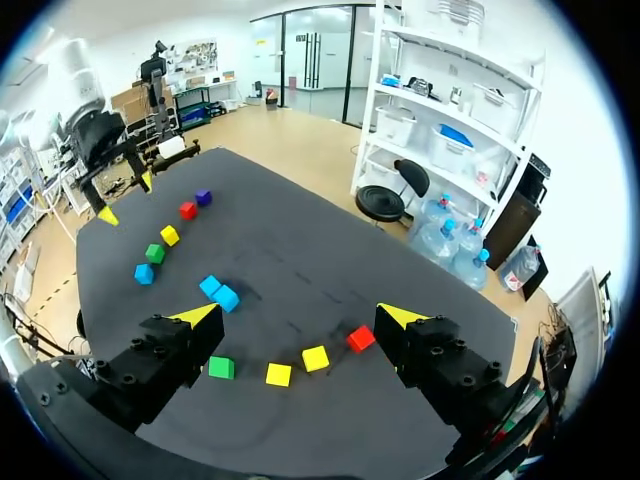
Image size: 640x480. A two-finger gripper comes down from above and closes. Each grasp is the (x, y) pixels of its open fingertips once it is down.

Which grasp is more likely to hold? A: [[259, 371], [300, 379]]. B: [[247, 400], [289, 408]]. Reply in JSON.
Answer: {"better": "A", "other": "misses"}

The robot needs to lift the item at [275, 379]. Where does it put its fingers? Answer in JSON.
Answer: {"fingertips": [[261, 373], [297, 377]]}

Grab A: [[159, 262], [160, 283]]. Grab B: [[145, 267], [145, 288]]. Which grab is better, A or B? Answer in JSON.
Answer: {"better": "B", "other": "misses"}

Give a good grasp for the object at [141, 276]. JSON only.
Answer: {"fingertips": [[133, 278], [160, 275]]}

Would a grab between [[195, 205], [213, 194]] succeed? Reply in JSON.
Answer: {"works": true}

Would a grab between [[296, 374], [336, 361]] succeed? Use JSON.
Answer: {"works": true}

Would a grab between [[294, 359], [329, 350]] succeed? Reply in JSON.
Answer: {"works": true}

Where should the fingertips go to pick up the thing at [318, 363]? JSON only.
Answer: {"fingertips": [[296, 365], [330, 355]]}

